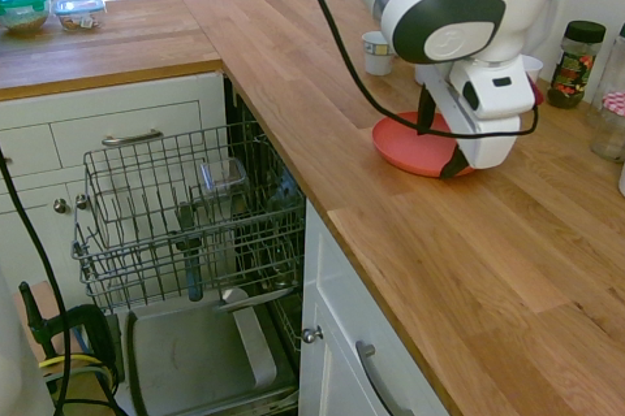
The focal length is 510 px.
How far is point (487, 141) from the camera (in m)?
0.563
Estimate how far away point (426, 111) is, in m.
0.720
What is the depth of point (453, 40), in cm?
48.1
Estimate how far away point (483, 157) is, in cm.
58.3
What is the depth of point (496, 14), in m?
0.471
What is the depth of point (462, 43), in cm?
48.6
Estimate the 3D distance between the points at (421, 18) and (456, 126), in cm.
20.7
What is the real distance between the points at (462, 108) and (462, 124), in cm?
1.9
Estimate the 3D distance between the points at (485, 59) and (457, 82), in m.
0.040
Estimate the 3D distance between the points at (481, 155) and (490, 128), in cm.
3.8
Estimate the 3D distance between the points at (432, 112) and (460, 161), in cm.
9.8
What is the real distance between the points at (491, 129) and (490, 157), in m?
0.044
